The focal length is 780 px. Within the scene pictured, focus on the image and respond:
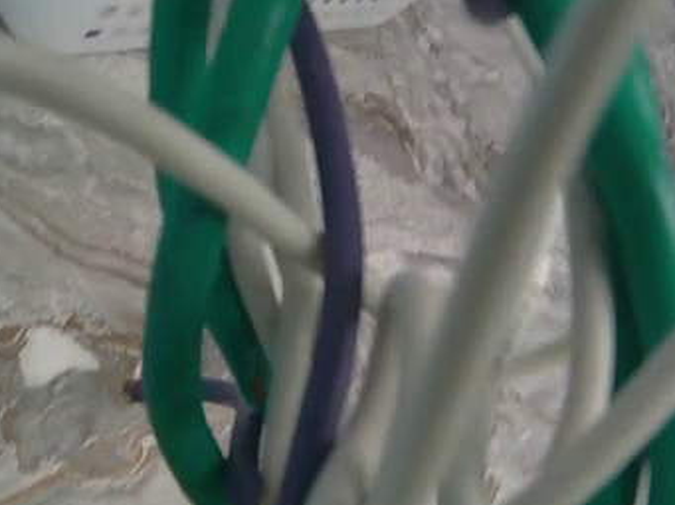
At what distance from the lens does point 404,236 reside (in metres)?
0.317

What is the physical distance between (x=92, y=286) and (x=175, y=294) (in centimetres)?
17.1

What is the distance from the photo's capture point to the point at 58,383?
8.22 inches

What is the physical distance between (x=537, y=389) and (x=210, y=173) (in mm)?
264

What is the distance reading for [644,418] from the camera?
60 millimetres

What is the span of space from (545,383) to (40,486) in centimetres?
19.6

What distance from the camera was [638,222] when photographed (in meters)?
0.063

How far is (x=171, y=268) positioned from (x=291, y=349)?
0.014 meters

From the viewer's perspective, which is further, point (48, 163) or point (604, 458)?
point (48, 163)

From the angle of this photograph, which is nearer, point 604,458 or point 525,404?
point 604,458

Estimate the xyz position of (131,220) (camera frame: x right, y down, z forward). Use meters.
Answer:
(-0.068, -0.010, 0.252)

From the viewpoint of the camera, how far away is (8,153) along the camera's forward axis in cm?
24.3

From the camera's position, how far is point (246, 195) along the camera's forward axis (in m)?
0.066

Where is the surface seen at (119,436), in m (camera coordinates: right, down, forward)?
(-0.060, 0.051, 0.209)

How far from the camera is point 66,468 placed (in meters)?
0.197

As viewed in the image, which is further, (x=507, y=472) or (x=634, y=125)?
(x=507, y=472)

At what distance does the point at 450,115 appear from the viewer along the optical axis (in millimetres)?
383

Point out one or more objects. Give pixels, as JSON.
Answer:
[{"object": "dark purple wire", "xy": [339, 288]}]
